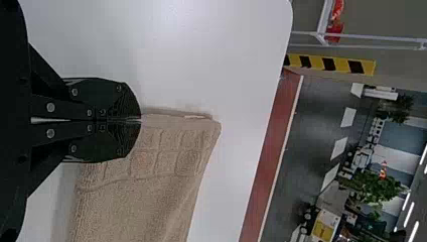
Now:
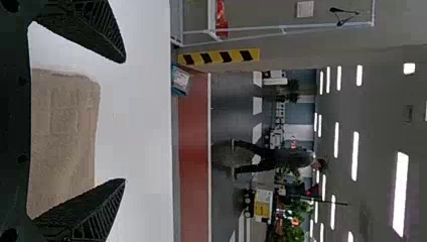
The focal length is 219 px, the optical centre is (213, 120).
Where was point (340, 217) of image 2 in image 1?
out of view
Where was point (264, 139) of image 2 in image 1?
[346, 156]
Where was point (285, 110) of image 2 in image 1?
[383, 129]
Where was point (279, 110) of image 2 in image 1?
[375, 127]
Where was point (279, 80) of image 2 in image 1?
[386, 93]
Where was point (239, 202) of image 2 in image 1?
[298, 214]
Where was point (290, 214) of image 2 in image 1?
out of view
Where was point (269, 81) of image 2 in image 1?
[372, 92]
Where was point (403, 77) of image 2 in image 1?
out of view
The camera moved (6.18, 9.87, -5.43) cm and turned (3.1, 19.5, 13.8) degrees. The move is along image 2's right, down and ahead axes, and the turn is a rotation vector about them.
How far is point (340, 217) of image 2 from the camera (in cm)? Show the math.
Same point in image 1: out of view, so can't triangulate
Depth by eye ≈ 659.1 cm
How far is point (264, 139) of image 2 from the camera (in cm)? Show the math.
Same point in image 1: (346, 156)
Lens distortion: small
Corrected for the turn = (346, 156) rotated by (-3.1, -19.5, -13.8) degrees = (265, 142)
Parallax in y = 142 − 139 = 3 px, too small to triangulate
Depth by eye ≈ 912.3 cm
